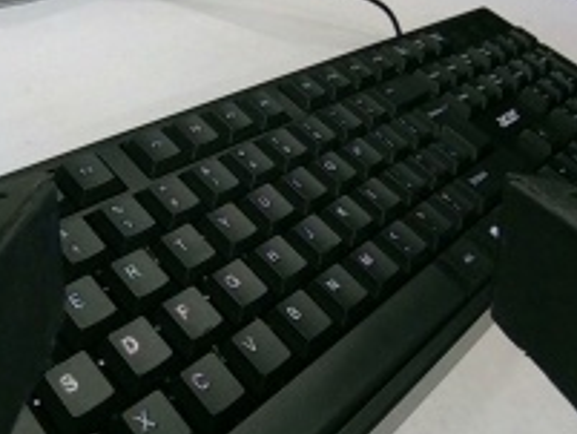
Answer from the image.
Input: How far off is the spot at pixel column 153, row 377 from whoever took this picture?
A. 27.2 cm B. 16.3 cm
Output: B
